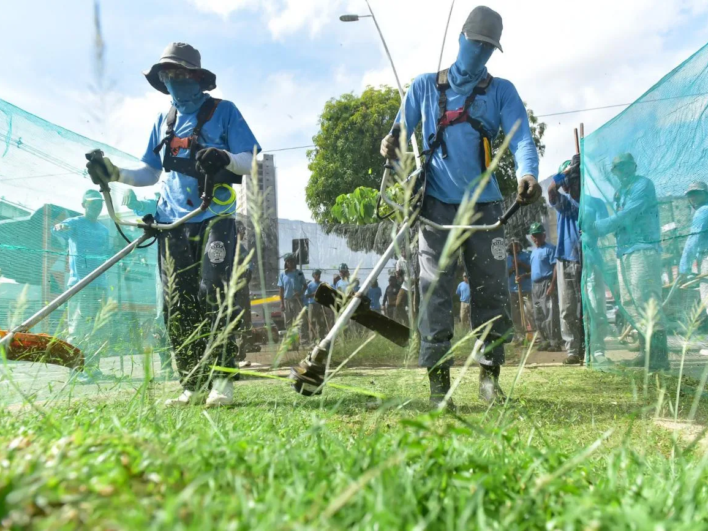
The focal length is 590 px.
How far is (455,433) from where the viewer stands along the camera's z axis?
111 centimetres

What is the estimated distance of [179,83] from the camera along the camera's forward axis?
3.82 m

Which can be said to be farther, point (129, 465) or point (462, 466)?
point (462, 466)

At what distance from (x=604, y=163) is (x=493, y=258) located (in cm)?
222

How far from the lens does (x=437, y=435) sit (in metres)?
1.00

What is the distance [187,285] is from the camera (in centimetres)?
374

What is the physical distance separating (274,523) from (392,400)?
359mm

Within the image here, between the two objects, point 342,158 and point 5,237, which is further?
point 342,158

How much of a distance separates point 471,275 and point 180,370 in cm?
177

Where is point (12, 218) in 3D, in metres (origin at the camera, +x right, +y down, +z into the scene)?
(-2.43, -0.33, 4.20)

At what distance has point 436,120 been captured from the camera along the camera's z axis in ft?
12.2

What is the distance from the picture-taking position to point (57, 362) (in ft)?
8.16

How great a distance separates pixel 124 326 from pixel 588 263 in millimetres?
4344

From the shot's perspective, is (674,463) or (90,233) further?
(90,233)

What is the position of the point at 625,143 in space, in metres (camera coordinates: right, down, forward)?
(2.16, -0.97, 4.76)

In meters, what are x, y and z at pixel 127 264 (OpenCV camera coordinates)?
(-2.22, -0.01, 5.79)

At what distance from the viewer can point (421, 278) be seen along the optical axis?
353cm

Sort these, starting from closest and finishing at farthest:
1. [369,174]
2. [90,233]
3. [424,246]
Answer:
[424,246]
[90,233]
[369,174]

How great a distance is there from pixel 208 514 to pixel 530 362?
6.77m

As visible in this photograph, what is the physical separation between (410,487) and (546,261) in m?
8.33

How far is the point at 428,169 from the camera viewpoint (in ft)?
12.0

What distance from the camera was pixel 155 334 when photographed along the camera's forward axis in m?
4.94

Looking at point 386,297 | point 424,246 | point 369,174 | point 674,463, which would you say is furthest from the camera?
point 369,174
